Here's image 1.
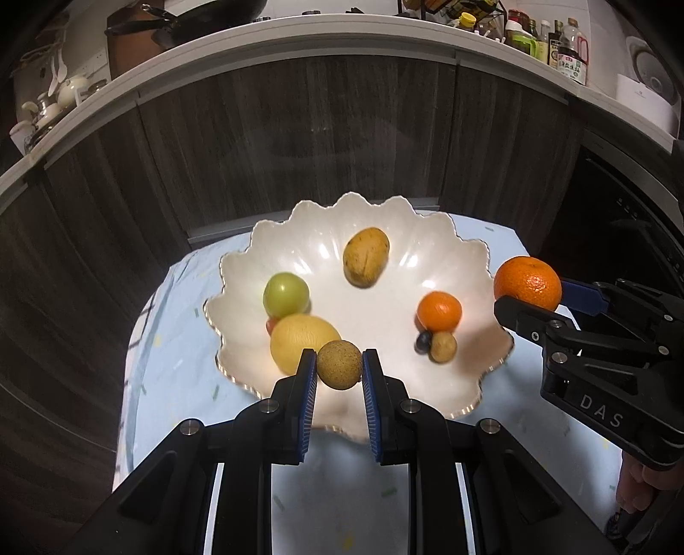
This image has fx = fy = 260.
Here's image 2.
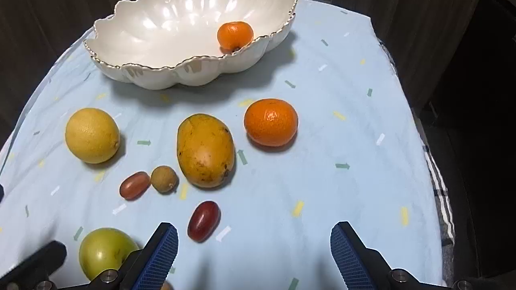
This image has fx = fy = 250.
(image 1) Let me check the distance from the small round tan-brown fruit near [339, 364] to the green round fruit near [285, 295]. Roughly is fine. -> 15 cm
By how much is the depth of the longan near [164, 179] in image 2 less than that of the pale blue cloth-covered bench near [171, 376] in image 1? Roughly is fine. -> 4 cm
